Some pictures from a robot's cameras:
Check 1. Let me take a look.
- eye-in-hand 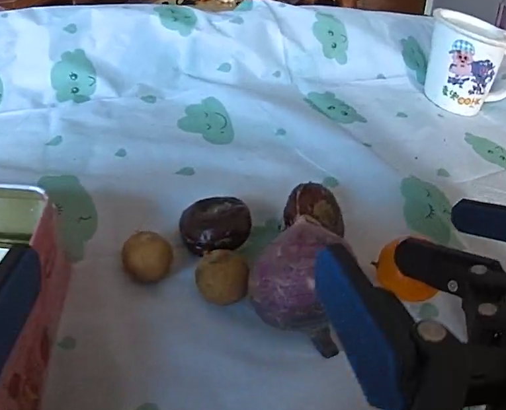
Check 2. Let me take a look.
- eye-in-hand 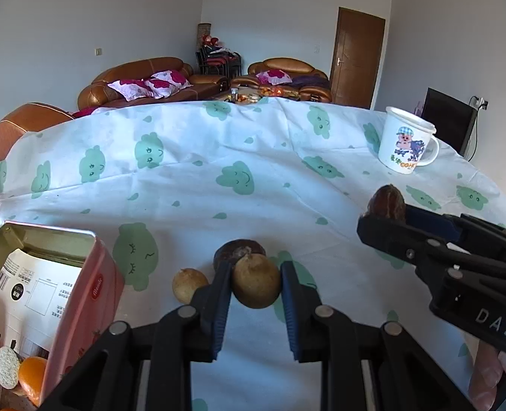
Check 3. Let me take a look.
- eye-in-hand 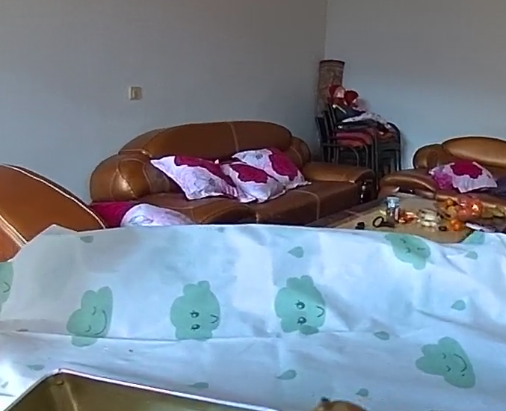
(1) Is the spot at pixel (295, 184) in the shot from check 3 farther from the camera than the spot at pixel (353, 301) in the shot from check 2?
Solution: Yes
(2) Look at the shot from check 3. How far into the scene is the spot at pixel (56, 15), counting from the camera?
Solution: 2.347m
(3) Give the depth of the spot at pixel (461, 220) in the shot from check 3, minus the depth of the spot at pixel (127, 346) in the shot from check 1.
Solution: 1.869m
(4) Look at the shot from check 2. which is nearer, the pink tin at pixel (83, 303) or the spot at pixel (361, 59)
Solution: The pink tin at pixel (83, 303)
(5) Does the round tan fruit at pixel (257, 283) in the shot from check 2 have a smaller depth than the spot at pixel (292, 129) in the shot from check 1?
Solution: Yes
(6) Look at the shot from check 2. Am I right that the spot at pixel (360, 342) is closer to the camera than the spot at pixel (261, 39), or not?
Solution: Yes
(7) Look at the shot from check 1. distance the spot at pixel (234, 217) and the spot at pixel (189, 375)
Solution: 0.085m
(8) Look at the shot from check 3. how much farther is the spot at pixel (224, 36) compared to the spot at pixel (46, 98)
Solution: 1.146m
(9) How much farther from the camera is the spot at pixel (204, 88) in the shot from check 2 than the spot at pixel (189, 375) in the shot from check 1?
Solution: 2.582m
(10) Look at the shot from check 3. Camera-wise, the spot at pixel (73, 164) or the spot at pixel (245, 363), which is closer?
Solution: The spot at pixel (245, 363)
